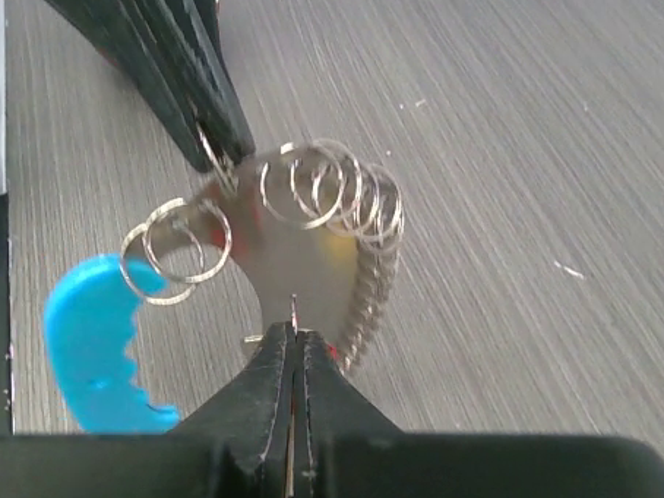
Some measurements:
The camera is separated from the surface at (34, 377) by 32.8cm.
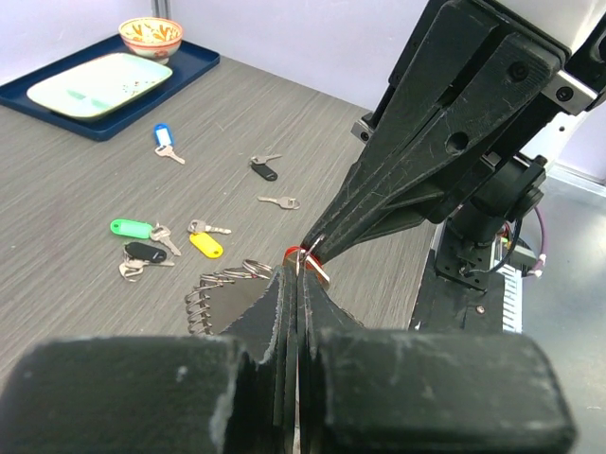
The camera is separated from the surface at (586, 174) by 69.0cm.
